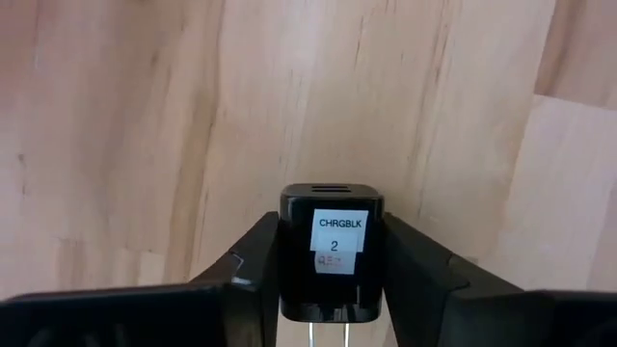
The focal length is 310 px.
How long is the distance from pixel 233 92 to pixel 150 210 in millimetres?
58

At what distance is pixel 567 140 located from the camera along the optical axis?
0.130m

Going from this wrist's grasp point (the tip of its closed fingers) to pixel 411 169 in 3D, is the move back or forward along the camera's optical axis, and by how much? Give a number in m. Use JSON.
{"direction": "forward", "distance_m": 0.019}

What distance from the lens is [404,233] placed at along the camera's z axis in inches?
3.41

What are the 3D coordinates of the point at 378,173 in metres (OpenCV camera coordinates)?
(0.028, -0.001, 0.127)

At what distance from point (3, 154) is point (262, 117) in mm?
105

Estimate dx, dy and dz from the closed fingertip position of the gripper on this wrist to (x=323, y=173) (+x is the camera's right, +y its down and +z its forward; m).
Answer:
(-0.005, -0.020, 0.016)

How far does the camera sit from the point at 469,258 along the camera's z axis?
0.435 ft

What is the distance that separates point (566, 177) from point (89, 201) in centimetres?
19.9

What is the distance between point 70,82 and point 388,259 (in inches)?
5.33

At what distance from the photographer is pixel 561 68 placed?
0.126 metres

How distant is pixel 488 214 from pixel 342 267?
0.259 feet

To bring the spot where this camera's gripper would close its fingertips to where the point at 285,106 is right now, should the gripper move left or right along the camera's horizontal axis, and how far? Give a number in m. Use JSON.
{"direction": "left", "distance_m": 0.020}

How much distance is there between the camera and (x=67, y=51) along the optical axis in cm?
12.0

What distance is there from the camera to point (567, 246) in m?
0.134

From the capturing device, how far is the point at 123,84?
0.396 ft

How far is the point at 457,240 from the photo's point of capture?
13.1 cm

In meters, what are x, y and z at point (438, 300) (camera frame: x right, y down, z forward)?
(0.026, 0.026, 0.064)

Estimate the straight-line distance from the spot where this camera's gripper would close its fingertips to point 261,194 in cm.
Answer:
3.6

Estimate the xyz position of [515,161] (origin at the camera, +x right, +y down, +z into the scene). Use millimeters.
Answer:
(85, -6, 129)

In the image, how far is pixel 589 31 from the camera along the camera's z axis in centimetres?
12.4

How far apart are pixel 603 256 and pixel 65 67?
23.8 centimetres
